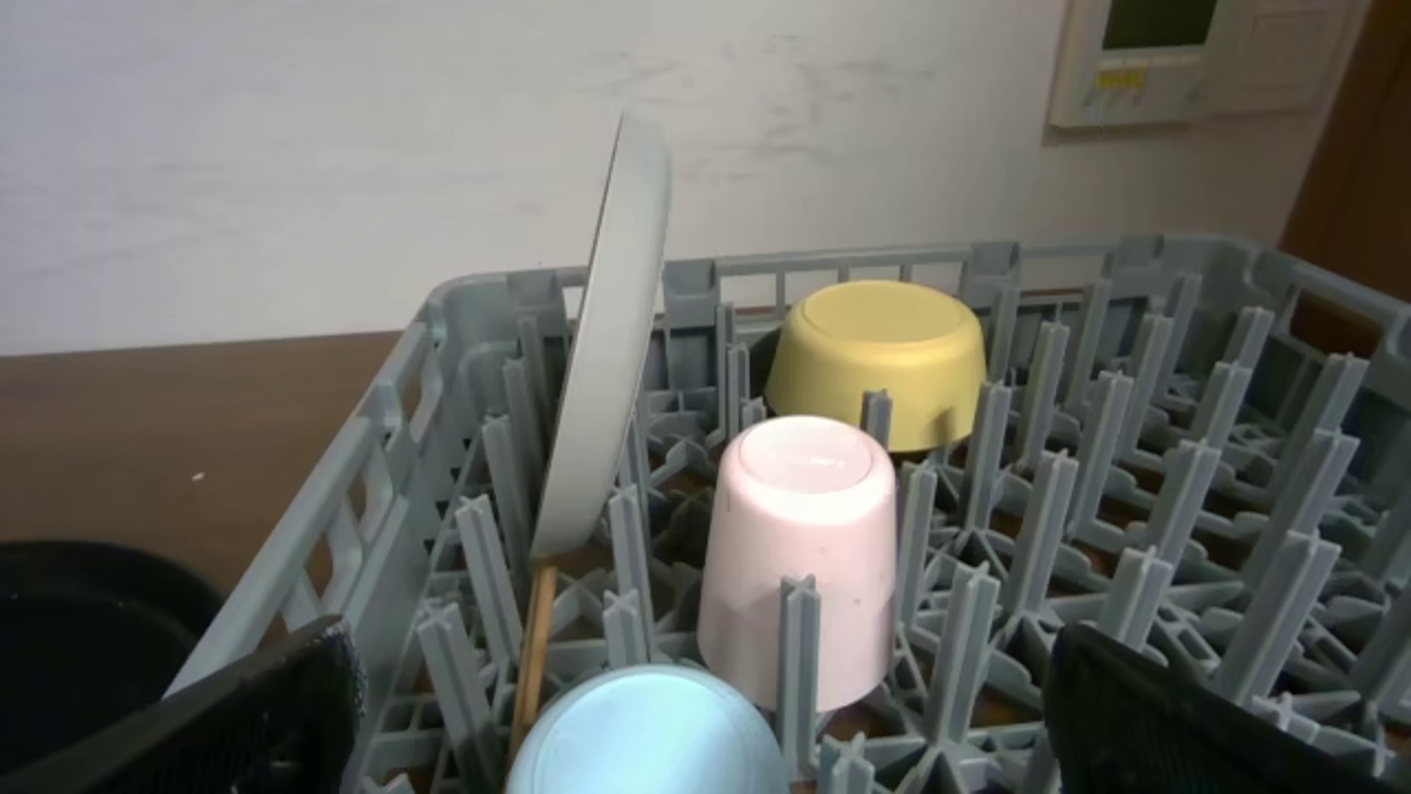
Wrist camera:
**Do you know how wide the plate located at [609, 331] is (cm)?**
2 cm

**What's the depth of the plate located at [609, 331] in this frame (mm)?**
229 mm

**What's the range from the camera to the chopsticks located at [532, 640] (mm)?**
288 mm

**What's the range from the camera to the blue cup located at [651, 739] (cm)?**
16 cm

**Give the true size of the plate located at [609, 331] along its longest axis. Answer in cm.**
15 cm

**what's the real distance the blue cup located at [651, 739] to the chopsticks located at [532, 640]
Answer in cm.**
14 cm

